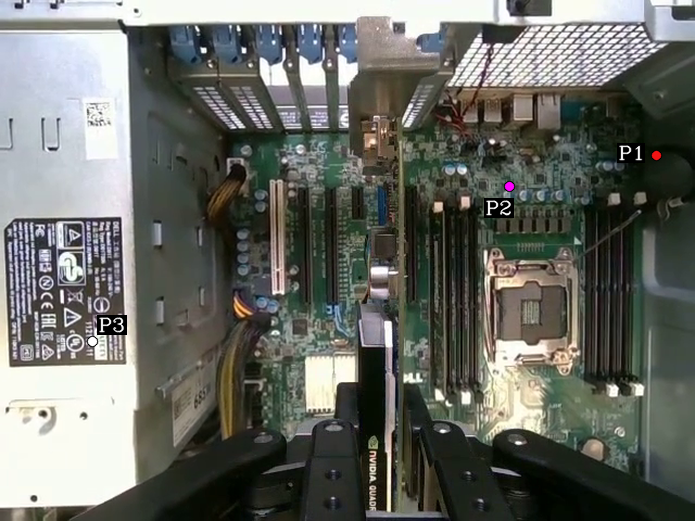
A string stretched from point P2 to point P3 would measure 295 mm.
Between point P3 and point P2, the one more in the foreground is point P3.
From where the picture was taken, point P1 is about 317 mm away.
